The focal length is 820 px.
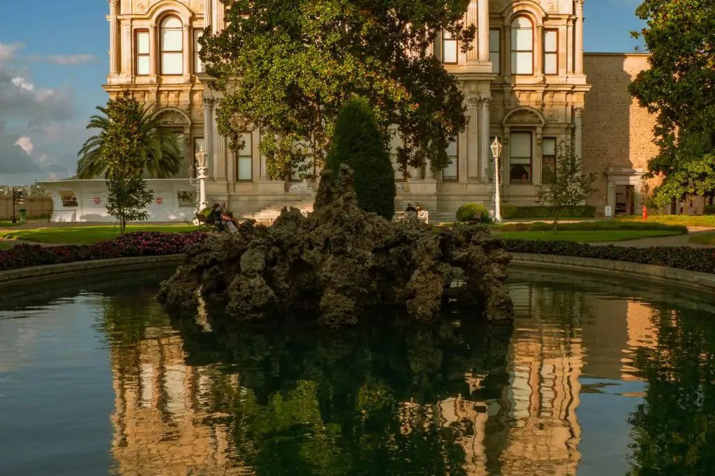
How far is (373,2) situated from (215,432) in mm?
21969

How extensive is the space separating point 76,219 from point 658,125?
33.9 metres

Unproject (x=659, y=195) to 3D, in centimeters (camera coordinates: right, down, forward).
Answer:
(1332, -189, 3622)

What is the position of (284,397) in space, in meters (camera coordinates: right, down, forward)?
(-0.61, 1.33, 6.84)

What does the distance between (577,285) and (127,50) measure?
39276 mm

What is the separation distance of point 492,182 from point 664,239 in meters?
19.0

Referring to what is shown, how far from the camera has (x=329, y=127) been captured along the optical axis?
1023 inches

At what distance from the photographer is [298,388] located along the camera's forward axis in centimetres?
716

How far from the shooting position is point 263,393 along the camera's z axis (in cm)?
698

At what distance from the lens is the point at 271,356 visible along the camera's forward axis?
28.4 ft

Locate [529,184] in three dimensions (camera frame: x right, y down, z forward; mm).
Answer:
(10051, -3119, 47969)

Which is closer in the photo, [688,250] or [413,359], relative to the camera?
[413,359]

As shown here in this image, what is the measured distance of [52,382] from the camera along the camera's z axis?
7410 mm

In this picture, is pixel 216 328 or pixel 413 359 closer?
pixel 413 359

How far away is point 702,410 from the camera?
644 centimetres

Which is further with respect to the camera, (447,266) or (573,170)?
(573,170)

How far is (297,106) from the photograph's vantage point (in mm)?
26922

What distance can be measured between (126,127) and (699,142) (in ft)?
89.7

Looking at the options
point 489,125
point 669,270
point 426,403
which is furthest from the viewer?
point 489,125

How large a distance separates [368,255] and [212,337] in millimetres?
3051

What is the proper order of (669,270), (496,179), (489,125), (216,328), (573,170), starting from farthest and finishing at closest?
1. (489,125)
2. (496,179)
3. (573,170)
4. (669,270)
5. (216,328)

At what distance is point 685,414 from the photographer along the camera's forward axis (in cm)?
630

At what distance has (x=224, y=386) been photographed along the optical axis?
23.6ft
